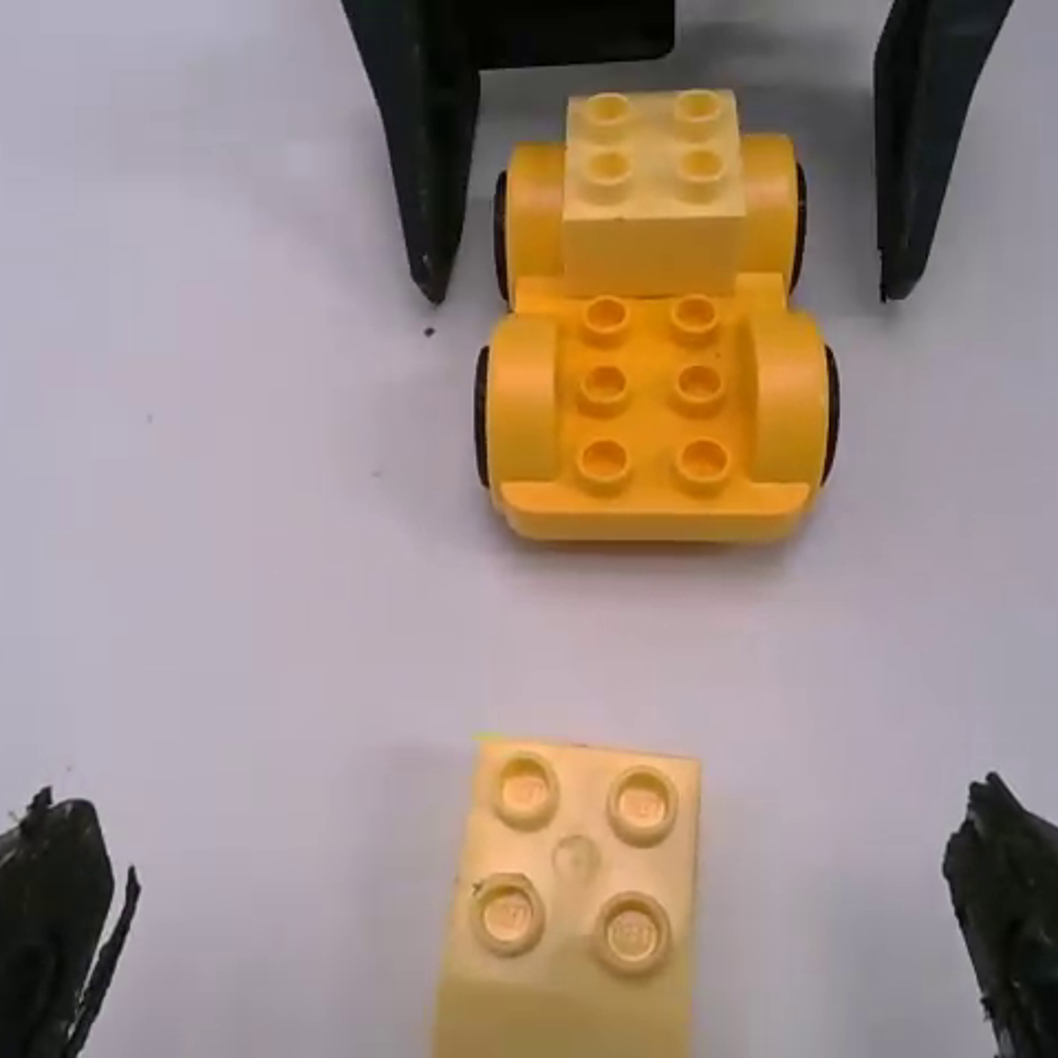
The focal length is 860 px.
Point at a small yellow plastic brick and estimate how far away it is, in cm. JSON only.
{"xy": [569, 959], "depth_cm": 11.0}
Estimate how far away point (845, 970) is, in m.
0.12
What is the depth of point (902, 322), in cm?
18.2
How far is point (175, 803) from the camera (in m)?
0.14
